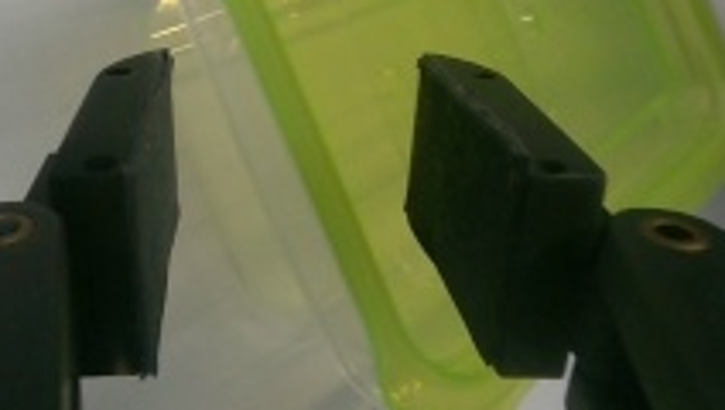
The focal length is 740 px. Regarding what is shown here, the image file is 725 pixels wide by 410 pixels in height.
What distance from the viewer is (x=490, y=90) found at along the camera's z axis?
0.324ft

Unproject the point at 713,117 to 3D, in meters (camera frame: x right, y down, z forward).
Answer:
(0.089, -0.023, 0.205)

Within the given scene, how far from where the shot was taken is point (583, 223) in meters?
0.084

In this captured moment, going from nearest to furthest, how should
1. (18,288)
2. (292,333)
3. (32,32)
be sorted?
1. (18,288)
2. (32,32)
3. (292,333)

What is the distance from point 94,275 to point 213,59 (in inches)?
3.58

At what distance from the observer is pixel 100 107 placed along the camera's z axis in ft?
0.289

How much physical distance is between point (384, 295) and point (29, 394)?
67 mm

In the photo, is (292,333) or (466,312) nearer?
(466,312)

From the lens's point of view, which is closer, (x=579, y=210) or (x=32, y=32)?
(x=579, y=210)

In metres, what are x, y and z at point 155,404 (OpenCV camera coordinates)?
(-0.040, 0.038, 0.141)

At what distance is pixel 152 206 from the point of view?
3.41 inches

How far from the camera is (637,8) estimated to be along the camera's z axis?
0.201 meters

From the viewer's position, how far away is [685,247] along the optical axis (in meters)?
0.079

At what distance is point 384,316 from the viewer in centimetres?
11.6

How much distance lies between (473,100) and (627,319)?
33mm

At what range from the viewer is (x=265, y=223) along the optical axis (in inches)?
6.46

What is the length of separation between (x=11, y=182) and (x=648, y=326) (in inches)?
4.15

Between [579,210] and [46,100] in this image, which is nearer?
[579,210]

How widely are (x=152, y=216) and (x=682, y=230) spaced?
57mm

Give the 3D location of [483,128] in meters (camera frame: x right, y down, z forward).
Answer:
(0.014, -0.009, 0.091)

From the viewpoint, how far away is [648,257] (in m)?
0.078

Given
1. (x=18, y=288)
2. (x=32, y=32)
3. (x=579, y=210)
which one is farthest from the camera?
(x=32, y=32)

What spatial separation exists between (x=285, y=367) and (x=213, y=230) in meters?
0.033
